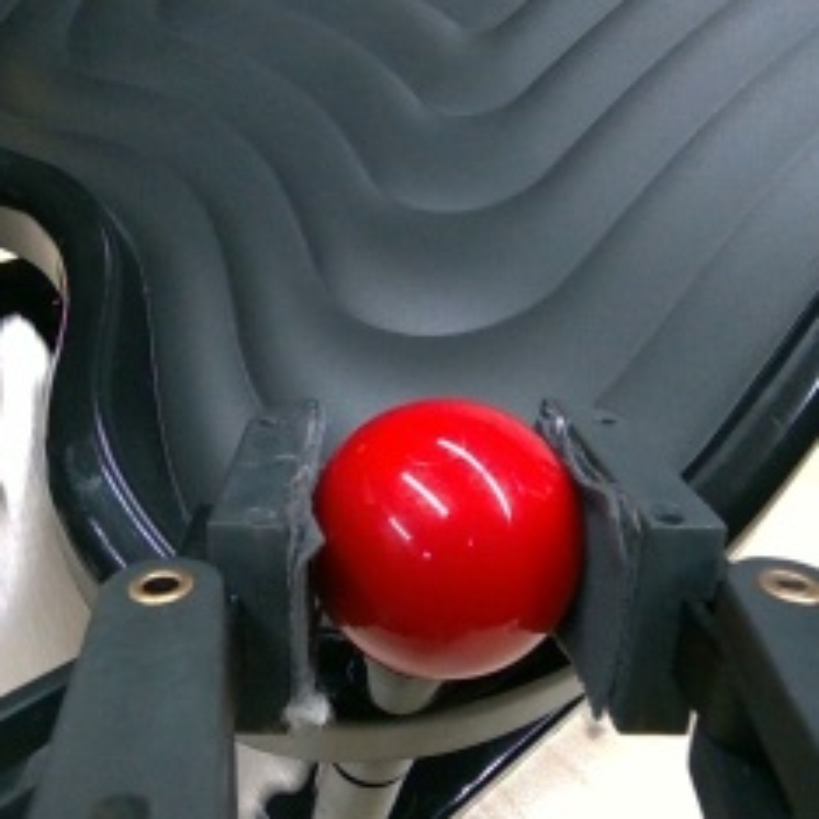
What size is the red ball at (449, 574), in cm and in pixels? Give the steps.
Actual span: about 3.1 cm
Opposite edges: (449, 400), (449, 677)
Apparent span = 677 - 400 = 277 px
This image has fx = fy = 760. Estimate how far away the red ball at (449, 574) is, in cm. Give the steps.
Depth = focal length * actual span / apparent span = 760 * 3.1 / 277 = 8.5 cm
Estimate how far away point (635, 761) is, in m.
0.21
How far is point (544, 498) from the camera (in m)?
0.08
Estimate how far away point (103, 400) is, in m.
0.13
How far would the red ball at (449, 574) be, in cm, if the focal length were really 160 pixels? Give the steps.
Depth = focal length * actual span / apparent span = 160 * 3.1 / 277 = 1.8 cm
